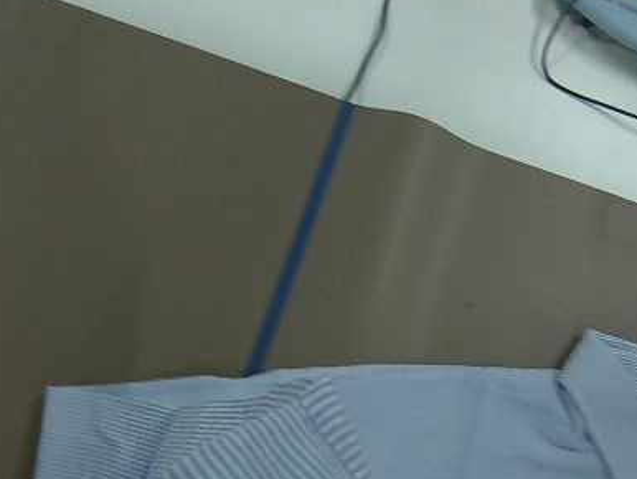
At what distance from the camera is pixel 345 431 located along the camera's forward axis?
0.649ft

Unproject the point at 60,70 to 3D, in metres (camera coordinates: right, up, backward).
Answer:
(-0.167, 0.109, -0.513)

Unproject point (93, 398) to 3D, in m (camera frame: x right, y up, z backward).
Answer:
(-0.130, -0.092, -0.438)

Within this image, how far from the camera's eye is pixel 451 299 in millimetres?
498

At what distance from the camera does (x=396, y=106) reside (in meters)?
0.669

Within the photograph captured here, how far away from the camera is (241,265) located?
484mm

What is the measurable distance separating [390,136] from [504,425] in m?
0.207

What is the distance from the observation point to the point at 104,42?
525 mm

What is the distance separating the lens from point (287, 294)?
1.578 feet

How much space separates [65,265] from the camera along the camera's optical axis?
0.466 metres

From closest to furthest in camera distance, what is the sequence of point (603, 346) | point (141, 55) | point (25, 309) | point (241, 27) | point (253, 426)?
point (253, 426), point (25, 309), point (603, 346), point (141, 55), point (241, 27)

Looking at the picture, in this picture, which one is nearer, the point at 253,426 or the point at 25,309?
the point at 253,426

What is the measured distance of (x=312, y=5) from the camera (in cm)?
69.3

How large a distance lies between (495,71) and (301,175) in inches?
10.82

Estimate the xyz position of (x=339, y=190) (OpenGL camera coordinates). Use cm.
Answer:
(1.4, 3.2, -51.3)

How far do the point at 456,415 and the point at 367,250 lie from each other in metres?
0.120

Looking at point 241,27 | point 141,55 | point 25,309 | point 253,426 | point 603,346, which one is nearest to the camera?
point 253,426

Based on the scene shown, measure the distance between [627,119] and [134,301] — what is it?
0.482 m

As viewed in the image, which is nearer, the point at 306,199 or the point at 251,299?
the point at 251,299

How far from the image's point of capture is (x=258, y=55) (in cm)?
66.4

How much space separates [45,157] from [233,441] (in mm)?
342

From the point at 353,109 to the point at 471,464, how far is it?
0.249 metres

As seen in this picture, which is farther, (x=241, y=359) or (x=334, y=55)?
(x=334, y=55)
